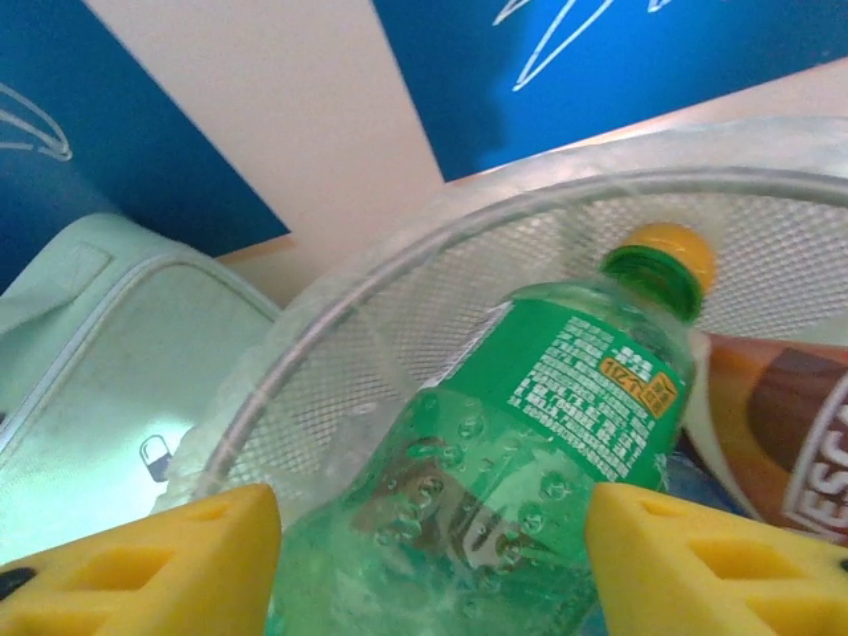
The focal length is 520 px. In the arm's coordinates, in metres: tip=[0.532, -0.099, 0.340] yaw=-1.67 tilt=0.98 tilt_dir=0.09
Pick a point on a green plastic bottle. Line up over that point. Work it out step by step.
Green plastic bottle: at (452, 537)
Going straight down, the gripper lands at: (456, 523)
Offset right in the picture ~ -0.001 m
Offset up in the picture ~ -0.002 m
Picture right, in the arm's axes = (cos(yaw), sin(yaw)) = (cos(-1.67), sin(-1.67)) = (-0.099, -0.995)
Picture up, in the arm's axes = (-sin(yaw), cos(yaw)) = (0.995, -0.099)
Move = offset right * picture right + offset up * picture up = -0.001 * (-0.099, -0.995) + (-0.002) * (0.995, -0.099) = (-0.002, 0.001) m
Target = tip + move = (0.532, -0.099) + (-0.002, 0.001) = (0.530, -0.098) m
Length of the move = sqrt((-0.002)**2 + 0.001**2) = 0.002 m
Already lined up (within 0.02 m)? 0.002 < 0.02, so yes
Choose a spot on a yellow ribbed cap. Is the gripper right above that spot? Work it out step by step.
Yellow ribbed cap: at (672, 239)
Going straight down, the gripper lands at: (456, 523)
Offset right in the picture ~ 0.061 m
Offset up in the picture ~ 0.076 m
Picture right, in the arm's axes = (cos(yaw), sin(yaw)) = (cos(-1.67), sin(-1.67)) = (-0.099, -0.995)
Picture up, in the arm's axes = (-sin(yaw), cos(yaw)) = (0.995, -0.099)
Move = offset right * picture right + offset up * picture up = 0.061 * (-0.099, -0.995) + 0.076 * (0.995, -0.099) = (0.070, -0.068) m
Target = tip + move = (0.532, -0.099) + (0.070, -0.068) = (0.602, -0.167) m
Length of the move = sqrt(0.070**2 + (-0.068)**2) = 0.098 m
Lined up (within 0.02 m)? 0.098 >= 0.02, so no
